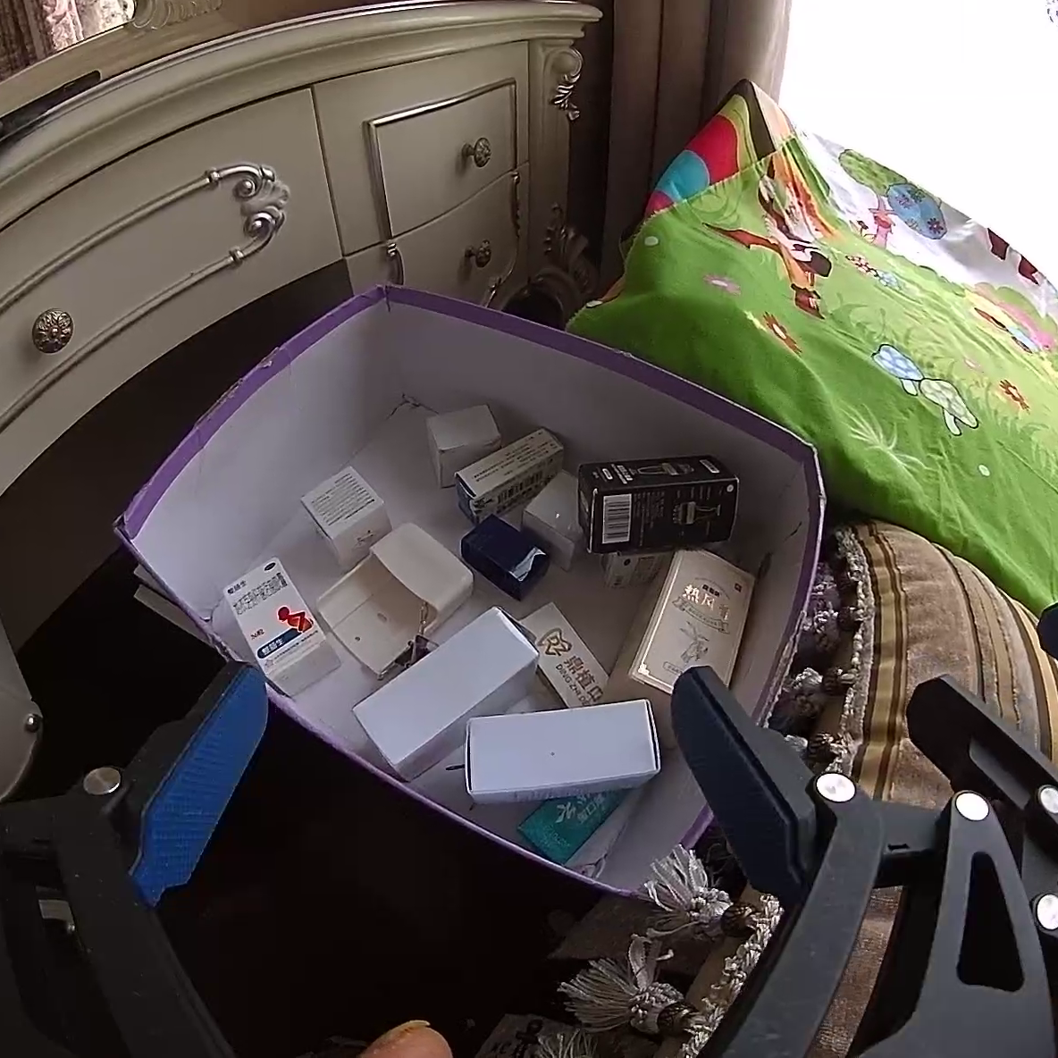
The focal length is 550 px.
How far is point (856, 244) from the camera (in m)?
0.430
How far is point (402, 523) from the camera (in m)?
0.371
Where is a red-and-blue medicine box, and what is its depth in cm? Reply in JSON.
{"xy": [281, 625], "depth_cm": 28.8}
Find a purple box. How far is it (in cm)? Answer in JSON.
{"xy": [799, 541], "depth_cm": 24.0}
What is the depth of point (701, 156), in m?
0.349
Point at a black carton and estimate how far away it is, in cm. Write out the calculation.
Position in the image: (660, 502)
Opposite edges: (656, 458), (662, 552)
Apparent size = sqrt((662 - 656)**2 + (552 - 458)**2) = 94 px
Physical size ~ 5.0 cm
Distance = focal length * physical size / apparent size = 550 * 5.0 / 94 = 29.3 cm
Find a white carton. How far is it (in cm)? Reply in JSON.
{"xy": [562, 751], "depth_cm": 21.9}
